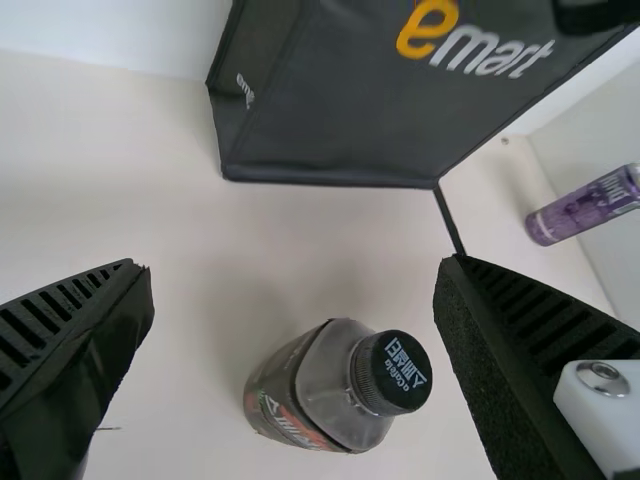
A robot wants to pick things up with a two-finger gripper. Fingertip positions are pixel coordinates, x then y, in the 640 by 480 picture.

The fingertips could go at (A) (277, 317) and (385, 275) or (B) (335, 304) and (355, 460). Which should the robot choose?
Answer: B

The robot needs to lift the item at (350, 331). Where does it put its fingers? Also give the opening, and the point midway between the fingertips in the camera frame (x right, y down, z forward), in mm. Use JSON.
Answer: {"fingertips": [[353, 304], [383, 459]], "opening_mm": 80, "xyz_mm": [26, 77, 210]}

